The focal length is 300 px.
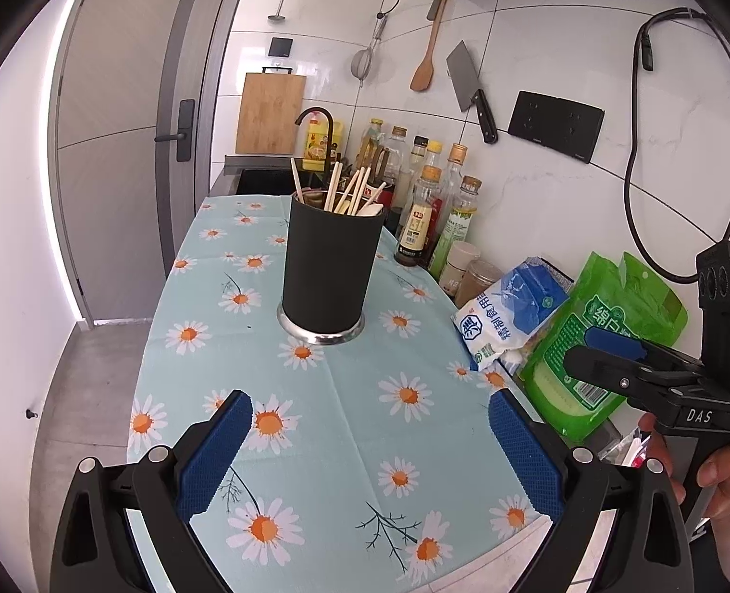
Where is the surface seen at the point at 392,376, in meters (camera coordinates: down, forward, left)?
(0.095, 0.341, -0.033)

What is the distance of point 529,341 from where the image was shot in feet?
1.19

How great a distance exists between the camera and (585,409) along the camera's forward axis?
0.27m

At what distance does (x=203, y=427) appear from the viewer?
77mm

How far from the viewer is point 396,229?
0.69m

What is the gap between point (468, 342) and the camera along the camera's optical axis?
0.40 meters

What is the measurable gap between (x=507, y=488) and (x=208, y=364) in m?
0.35

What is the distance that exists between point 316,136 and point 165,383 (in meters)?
1.14

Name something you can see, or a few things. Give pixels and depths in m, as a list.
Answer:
- salt bag [511,311]: 0.385 m
- daisy cloth [352,422]: 0.278 m
- green bag [565,361]: 0.135 m
- black utensil holder [330,268]: 0.313 m

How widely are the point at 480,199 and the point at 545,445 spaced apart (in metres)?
0.52

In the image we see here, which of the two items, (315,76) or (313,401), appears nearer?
(313,401)

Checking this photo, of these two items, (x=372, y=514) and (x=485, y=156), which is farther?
(x=485, y=156)

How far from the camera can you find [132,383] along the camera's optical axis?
1079mm

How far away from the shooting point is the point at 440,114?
1.958 ft

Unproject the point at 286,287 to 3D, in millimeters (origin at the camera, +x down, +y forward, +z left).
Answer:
(-11, 358, 97)

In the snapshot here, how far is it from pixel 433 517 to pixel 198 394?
0.26 m

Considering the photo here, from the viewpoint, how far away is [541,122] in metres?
0.35
